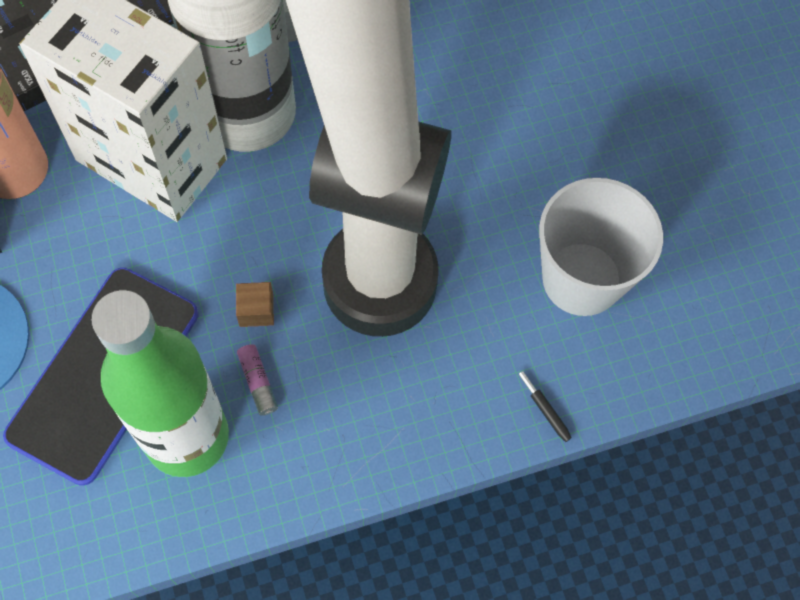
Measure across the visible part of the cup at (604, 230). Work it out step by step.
True size ≈ 9.1 cm
Opposite edges: (544, 283), (643, 197)
Size in pixels = sqrt((643 - 544)^2 + (283 - 197)^2) = 131 px
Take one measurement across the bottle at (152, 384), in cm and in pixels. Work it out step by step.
True size ≈ 5.8 cm
Opposite edges: (109, 403), (202, 363)
Size in pixels = sqrt((202 - 109)^2 + (403 - 363)^2) = 101 px
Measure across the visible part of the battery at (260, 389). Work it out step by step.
True size ≈ 5.2 cm
Opposite edges: (245, 346), (269, 413)
Size in pixels = sqrt((269 - 245)^2 + (413 - 346)^2) = 71 px
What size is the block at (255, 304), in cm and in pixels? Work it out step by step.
True size ≈ 3.0 cm
Opposite edges: (255, 283), (255, 325)
Size in pixels = 325 - 283 = 42 px
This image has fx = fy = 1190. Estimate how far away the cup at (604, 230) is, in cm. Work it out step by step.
Depth = focal length * true size / size in pixels = 1190 * 9.1 / 131 = 82.7 cm
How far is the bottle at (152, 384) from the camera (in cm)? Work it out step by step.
Depth = focal length * true size / size in pixels = 1190 * 5.8 / 101 = 68.3 cm
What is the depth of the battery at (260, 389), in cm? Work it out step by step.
Depth = focal length * true size / size in pixels = 1190 * 5.2 / 71 = 87.2 cm
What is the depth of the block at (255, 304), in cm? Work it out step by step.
Depth = focal length * true size / size in pixels = 1190 * 3.0 / 42 = 85.0 cm
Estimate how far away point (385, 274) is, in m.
0.80
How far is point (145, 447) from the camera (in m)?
0.77
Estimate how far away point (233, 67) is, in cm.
81.3
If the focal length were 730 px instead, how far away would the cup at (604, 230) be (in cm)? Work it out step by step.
Depth = focal length * true size / size in pixels = 730 * 9.1 / 131 = 50.7 cm
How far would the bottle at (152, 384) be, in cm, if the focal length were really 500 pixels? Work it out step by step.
Depth = focal length * true size / size in pixels = 500 * 5.8 / 101 = 28.7 cm
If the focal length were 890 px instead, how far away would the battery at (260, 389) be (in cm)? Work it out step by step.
Depth = focal length * true size / size in pixels = 890 * 5.2 / 71 = 65.2 cm
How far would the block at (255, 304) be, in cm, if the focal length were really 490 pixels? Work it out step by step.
Depth = focal length * true size / size in pixels = 490 * 3.0 / 42 = 35.0 cm
